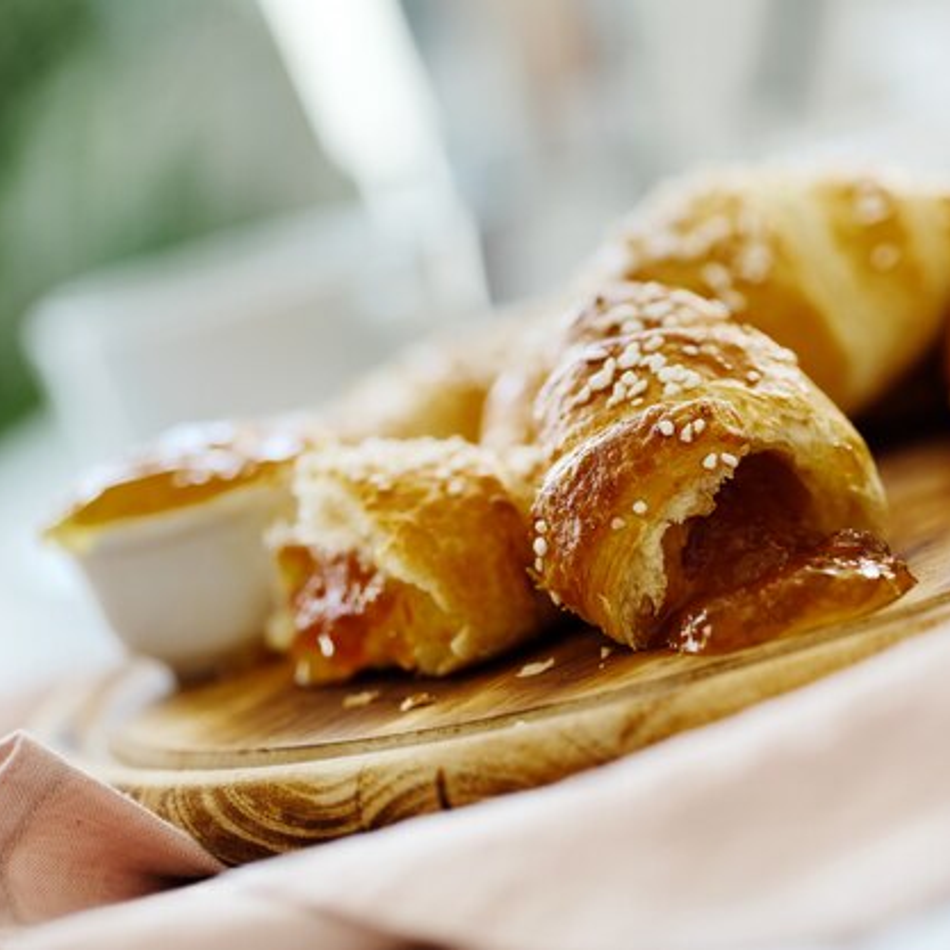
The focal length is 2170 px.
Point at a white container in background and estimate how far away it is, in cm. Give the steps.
Location: (235, 326)
Edges: (44, 377), (477, 263)
Size in the image = √((477 - 44)² + (377 - 263)²) = 448 px
Real size ≈ 14.1 cm
Distance from the camera = focal length · real size / size in the image = 2170 · 14.1 / 448 = 68.3 cm
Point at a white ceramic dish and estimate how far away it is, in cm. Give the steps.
Location: (190, 577)
Edges: (108, 620), (288, 504)
Size in the image = √((288 - 108)² + (620 - 504)²) = 214 px
Real size ≈ 4.4 cm
Distance from the camera = focal length · real size / size in the image = 2170 · 4.4 / 214 = 44.6 cm
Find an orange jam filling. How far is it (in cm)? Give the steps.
Location: (771, 568)
Edges: (673, 582), (889, 552)
Size in the image = √((889 - 673)² + (582 - 552)²) = 218 px
Real size ≈ 3.7 cm
Distance from the camera = focal length · real size / size in the image = 2170 · 3.7 / 218 = 36.8 cm
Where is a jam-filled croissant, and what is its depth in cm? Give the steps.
Location: (698, 481)
Edges: (566, 349), (839, 618)
Size in the image = √((839 - 566)² + (618 - 349)²) = 383 px
Real size ≈ 6.6 cm
Distance from the camera = focal length · real size / size in the image = 2170 · 6.6 / 383 = 37.4 cm
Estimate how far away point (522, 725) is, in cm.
35.2
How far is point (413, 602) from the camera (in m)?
0.395
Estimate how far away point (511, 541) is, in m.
0.397
